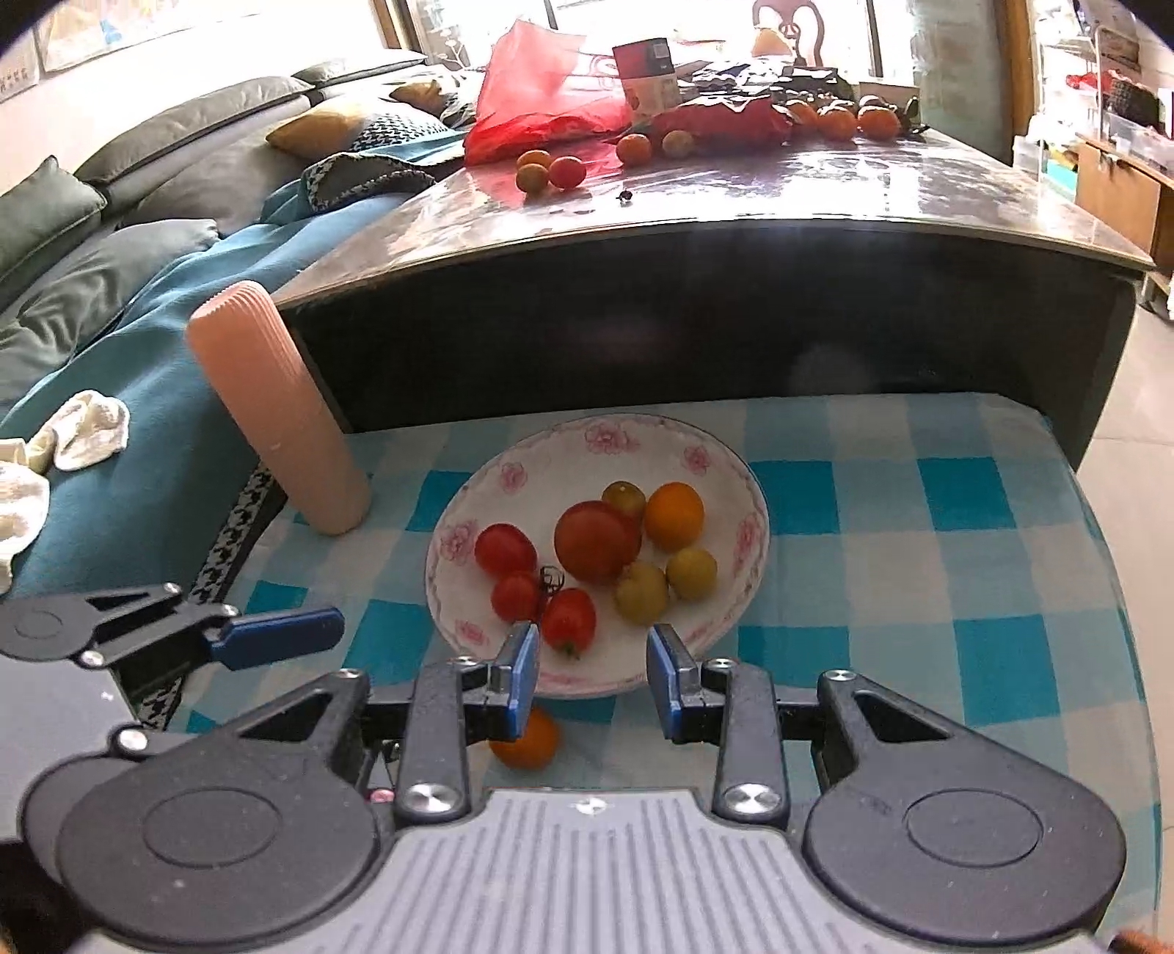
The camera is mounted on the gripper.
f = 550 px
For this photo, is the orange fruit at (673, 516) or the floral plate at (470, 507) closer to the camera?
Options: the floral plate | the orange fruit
the orange fruit
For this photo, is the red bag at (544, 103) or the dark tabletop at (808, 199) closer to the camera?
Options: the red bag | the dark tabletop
the dark tabletop
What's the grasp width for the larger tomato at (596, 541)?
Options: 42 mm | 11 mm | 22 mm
42 mm
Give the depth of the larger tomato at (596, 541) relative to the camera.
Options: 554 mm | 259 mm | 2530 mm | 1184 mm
259 mm
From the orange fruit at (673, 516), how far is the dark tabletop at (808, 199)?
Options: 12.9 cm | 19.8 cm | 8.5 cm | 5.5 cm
19.8 cm
